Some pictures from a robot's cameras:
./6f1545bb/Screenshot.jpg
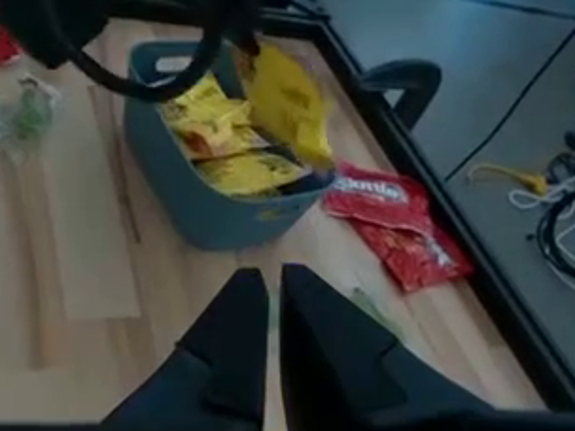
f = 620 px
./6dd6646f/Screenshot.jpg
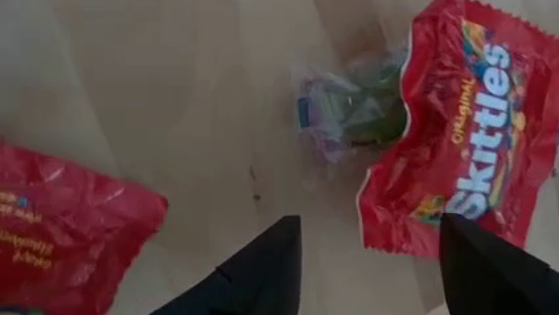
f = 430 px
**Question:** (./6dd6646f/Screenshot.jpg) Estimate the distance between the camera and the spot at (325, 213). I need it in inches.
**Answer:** The camera is 5.6 inches from the spot at (325, 213).

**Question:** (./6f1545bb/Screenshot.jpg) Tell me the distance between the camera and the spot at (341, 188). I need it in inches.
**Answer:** 18.9 inches.

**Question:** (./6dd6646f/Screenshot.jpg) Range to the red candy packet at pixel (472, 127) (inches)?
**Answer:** It's roughly 4.7 inches from the lens.

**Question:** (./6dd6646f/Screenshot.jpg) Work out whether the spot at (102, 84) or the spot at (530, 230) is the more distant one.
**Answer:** The spot at (530, 230) is the more distant one.

